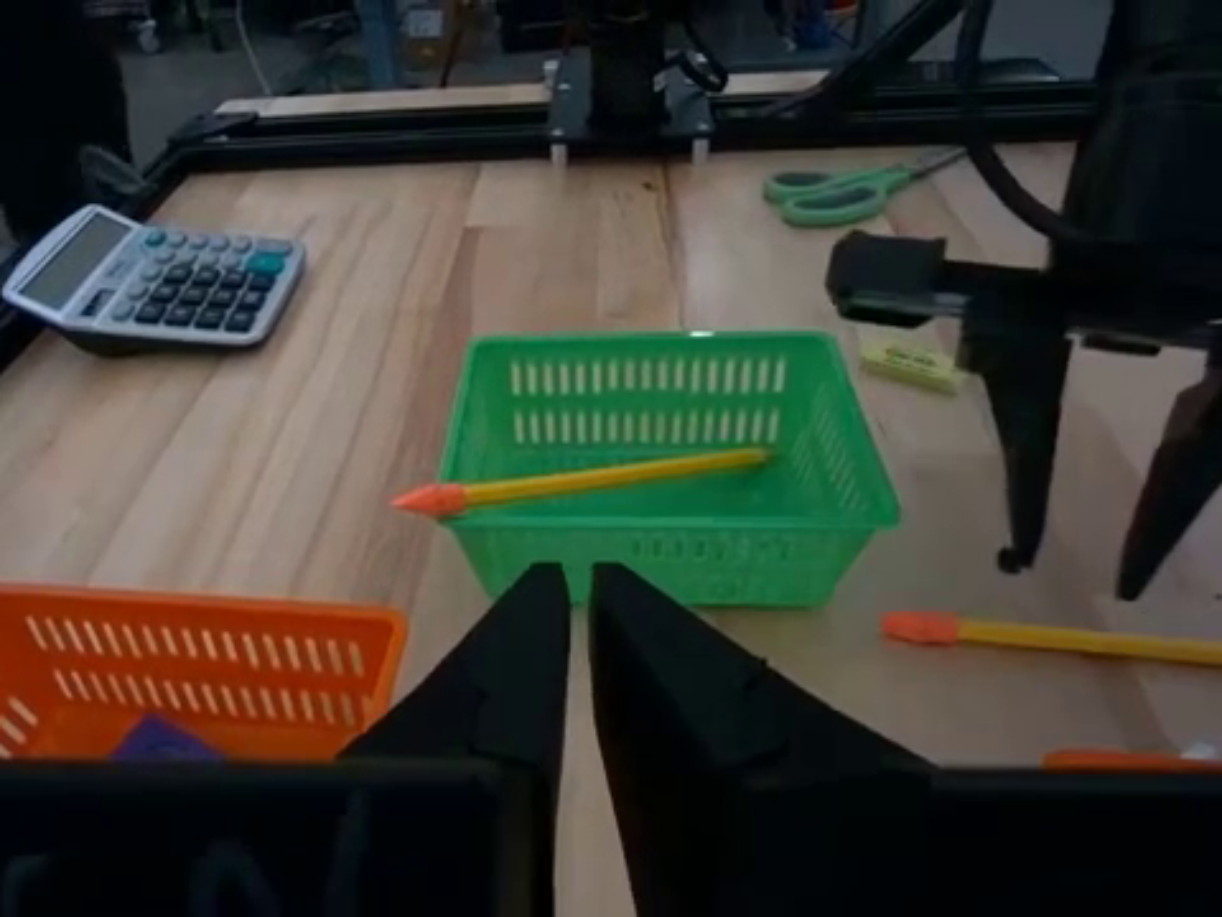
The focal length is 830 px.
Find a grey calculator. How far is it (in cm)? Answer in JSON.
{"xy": [138, 289], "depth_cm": 48.4}
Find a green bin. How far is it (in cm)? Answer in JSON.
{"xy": [574, 403], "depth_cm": 36.8}
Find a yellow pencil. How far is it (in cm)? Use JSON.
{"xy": [439, 500], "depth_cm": 27.6}
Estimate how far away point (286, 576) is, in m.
0.34
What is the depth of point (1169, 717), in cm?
26.3
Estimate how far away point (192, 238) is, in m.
0.54
